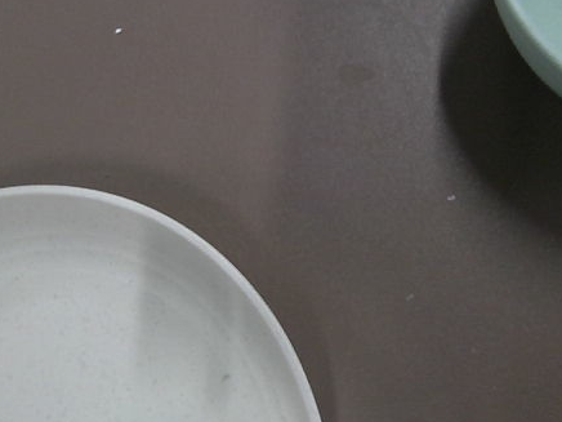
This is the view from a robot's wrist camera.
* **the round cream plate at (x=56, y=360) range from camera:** 8.6 inches
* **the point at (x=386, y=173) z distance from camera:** 8.2 inches
